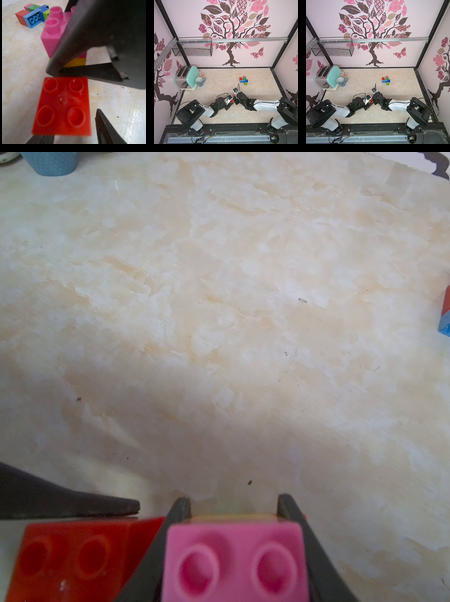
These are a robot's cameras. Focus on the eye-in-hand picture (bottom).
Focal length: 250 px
- jaw tip to the pink studded plastic brick at (235, 562) distance: 4.2 cm
